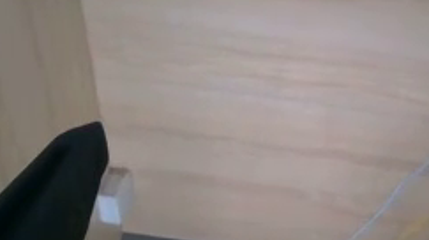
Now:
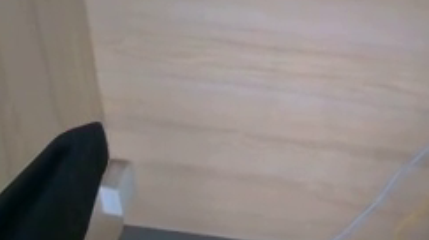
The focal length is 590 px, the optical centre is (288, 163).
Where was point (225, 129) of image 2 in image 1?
[225, 138]
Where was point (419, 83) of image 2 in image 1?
[423, 92]
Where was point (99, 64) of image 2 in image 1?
[98, 72]
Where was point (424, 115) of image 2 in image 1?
out of view
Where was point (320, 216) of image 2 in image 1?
[322, 225]
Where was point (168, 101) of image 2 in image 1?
[168, 109]
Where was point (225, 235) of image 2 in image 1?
out of view
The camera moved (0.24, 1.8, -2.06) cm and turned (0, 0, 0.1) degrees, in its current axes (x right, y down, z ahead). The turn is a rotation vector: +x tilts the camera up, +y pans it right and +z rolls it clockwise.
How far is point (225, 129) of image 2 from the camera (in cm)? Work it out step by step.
Match in image 1: (225, 138)
Lens distortion: small
Without the rotation = (225, 138) rotated by (0, 0, -0.1) degrees = (225, 138)
Shift in y = 138 - 129 = 9 px, too small to triangulate
Depth by eye ≈ 116.9 cm
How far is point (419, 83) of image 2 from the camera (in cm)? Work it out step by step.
Match in image 1: (423, 92)
Lens distortion: small
Without the rotation = (423, 92) rotated by (0, 0, -0.1) degrees = (423, 92)
Shift in y = 92 - 83 = 9 px, too small to triangulate
Depth by eye ≈ 105.6 cm
